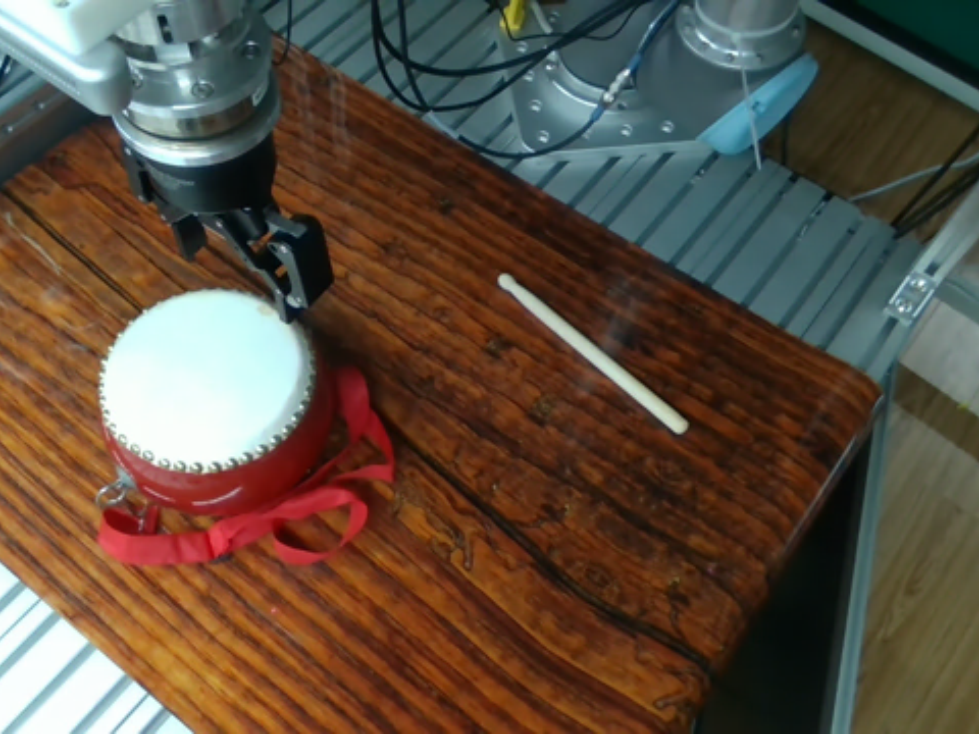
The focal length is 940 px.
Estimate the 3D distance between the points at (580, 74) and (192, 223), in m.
0.522
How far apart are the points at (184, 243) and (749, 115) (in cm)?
52.5
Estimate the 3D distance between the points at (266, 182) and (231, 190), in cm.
2.6
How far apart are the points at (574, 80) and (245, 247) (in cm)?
56.2
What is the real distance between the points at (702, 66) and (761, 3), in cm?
8.3
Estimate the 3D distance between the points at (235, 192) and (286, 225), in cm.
3.7
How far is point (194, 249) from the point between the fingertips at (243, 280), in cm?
4.4
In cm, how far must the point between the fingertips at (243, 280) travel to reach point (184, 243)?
4.7
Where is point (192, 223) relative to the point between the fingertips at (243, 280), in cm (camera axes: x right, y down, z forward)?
-3.3, -3.8, -0.9
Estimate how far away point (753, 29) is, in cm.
79.6
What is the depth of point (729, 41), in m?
0.815
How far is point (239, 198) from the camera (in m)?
0.532
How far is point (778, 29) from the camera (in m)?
0.798
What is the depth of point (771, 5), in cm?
77.2
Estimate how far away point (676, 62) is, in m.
0.875
